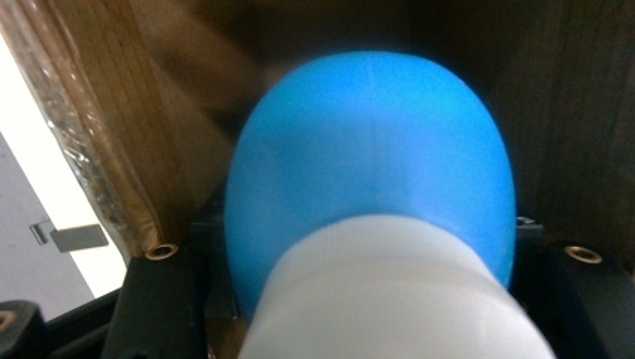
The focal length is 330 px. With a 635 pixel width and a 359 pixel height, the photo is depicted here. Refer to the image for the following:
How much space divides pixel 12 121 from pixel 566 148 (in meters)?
0.33

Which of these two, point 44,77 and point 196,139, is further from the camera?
point 196,139

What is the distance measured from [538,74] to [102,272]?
34.5cm

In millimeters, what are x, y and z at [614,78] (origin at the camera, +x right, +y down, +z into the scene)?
(57, -20, 62)

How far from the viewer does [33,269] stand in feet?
1.02

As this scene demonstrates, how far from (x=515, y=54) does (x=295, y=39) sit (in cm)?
12.9

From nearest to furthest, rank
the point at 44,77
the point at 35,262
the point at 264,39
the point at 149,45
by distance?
the point at 44,77 < the point at 149,45 < the point at 264,39 < the point at 35,262

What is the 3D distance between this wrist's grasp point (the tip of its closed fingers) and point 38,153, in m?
0.26

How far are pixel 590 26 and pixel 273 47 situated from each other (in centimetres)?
15.6

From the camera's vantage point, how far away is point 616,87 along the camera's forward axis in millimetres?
62

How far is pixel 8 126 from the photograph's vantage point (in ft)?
0.78

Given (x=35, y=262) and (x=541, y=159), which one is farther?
(x=35, y=262)

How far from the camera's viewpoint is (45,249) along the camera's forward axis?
0.30 m

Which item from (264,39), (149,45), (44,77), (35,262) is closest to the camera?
(44,77)

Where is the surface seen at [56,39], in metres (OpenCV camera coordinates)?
(-0.038, -0.020, 0.047)

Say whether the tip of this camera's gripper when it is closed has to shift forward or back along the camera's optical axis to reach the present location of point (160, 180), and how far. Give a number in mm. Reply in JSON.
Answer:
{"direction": "back", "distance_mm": 45}

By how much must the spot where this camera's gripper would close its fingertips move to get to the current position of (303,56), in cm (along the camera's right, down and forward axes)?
(-1.8, -8.1, 8.0)

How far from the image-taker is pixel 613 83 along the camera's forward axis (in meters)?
0.06

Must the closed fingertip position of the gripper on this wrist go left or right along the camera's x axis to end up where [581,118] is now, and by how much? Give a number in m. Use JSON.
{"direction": "right", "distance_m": 0.049}

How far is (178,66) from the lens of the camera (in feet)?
0.28

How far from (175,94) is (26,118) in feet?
0.77

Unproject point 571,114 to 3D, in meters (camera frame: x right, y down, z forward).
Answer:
(0.058, -0.015, 0.074)

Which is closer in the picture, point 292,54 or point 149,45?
point 149,45

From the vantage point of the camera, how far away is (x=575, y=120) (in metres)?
0.07

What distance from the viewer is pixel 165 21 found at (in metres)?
0.08

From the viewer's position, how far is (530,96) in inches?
3.40
